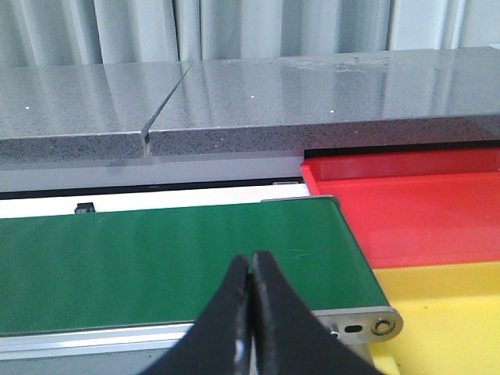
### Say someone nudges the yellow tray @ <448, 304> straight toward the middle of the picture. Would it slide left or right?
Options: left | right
left

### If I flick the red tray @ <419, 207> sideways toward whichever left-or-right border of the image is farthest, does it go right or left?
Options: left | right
left

